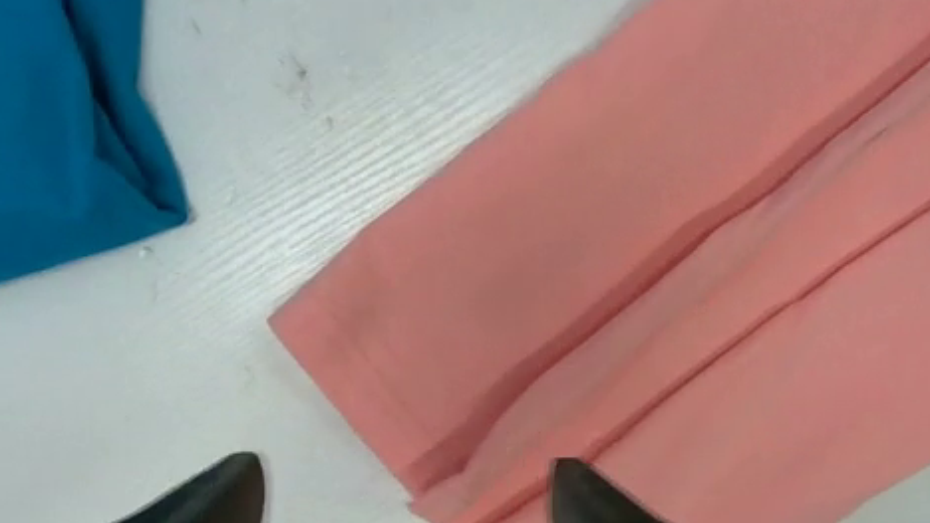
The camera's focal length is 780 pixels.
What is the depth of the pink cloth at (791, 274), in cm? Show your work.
Physical size ≈ 22.2 cm
Edges: (618, 30), (926, 464)
Apparent size = √((926 - 618)² + (464 - 30)²) = 532 px
Depth = focal length × physical size / apparent size = 780 × 22.2 / 532 = 32.5 cm
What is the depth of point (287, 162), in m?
0.313
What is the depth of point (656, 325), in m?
0.321
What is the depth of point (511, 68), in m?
0.302
